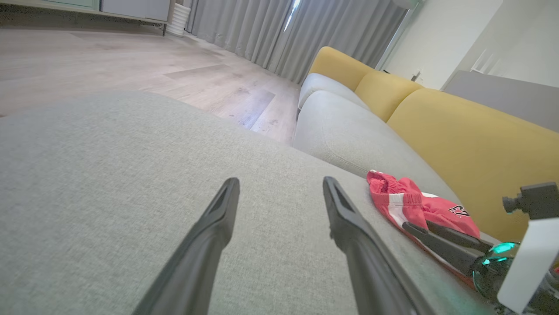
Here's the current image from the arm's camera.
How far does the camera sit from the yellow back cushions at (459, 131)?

Roughly 92.8 cm.

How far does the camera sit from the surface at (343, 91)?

Roughly 189.8 cm.

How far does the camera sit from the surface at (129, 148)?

Roughly 23.0 cm.

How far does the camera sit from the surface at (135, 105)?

Roughly 31.7 cm.

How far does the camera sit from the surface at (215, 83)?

Roughly 173.8 cm.

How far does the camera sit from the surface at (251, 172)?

Roughly 27.7 cm.

